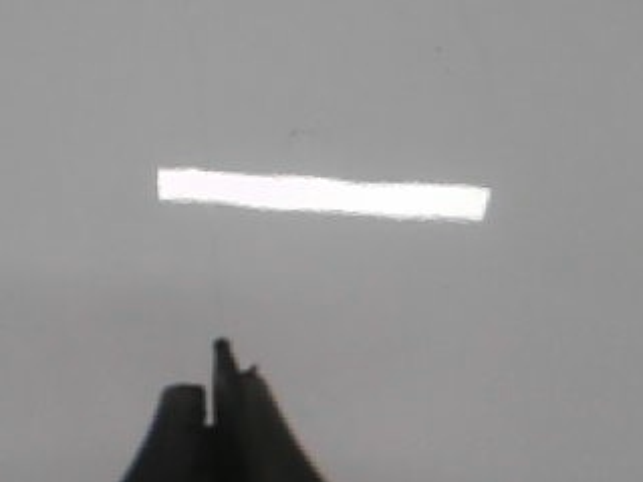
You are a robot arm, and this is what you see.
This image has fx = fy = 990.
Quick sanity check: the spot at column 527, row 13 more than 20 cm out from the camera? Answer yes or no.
yes
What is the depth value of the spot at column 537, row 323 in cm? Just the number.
33.4
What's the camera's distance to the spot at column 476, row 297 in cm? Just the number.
33.3
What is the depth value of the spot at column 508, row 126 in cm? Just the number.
33.3
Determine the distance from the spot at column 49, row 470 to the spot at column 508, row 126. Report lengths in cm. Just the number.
18.9
